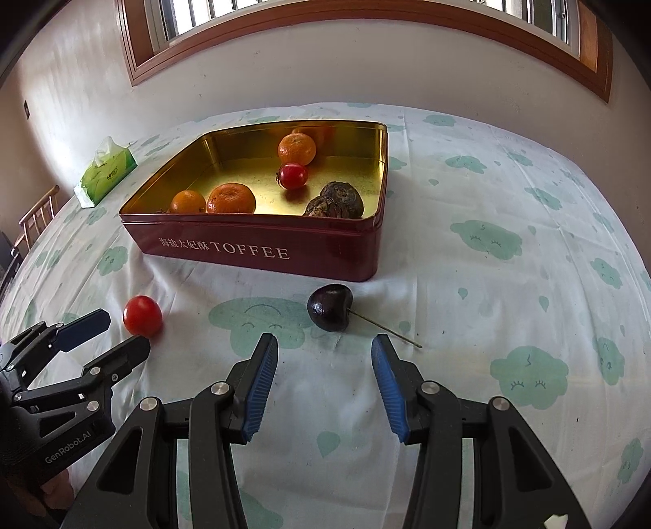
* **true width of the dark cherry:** 2.4 cm.
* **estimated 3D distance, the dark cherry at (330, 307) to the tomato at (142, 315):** 12.8 cm.
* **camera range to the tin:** 16.7 cm.
